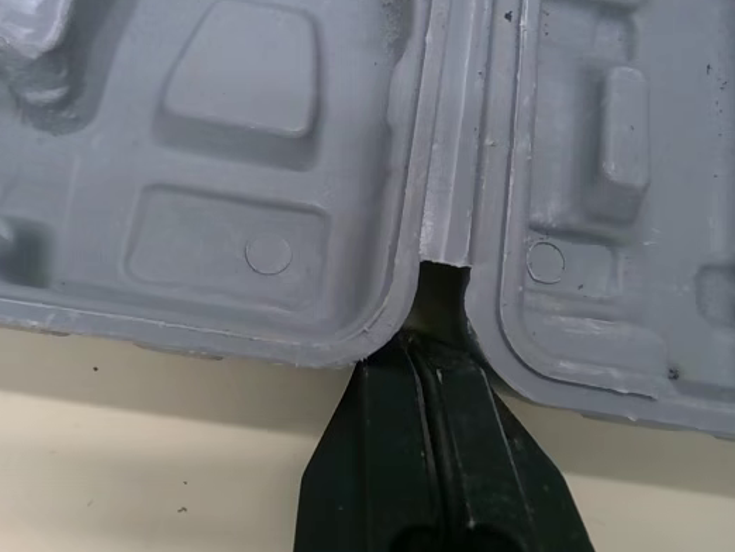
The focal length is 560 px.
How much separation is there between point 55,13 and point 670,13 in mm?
120

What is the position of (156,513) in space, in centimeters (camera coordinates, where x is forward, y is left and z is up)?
(8.7, 3.4, -3.8)

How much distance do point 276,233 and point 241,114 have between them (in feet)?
0.072

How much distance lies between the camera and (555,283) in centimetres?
9.8

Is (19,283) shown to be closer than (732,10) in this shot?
Yes

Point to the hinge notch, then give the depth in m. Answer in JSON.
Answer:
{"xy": [441, 245], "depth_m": 0.081}

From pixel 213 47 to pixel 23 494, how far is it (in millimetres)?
81

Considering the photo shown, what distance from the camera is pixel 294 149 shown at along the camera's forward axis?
3.81 inches

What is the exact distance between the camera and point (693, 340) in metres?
0.101

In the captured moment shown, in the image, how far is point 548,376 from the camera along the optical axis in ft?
0.257

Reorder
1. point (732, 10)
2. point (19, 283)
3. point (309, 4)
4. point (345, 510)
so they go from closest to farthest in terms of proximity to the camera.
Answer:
point (345, 510) < point (19, 283) < point (309, 4) < point (732, 10)

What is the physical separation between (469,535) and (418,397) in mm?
19

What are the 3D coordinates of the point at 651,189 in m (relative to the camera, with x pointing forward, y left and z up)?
(0.106, -0.054, 0.016)

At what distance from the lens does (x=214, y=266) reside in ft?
0.293

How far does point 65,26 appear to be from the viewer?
91mm

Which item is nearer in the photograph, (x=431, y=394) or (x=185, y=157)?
(x=431, y=394)

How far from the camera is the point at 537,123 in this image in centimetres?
10.3

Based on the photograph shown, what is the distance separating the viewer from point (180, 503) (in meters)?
0.088
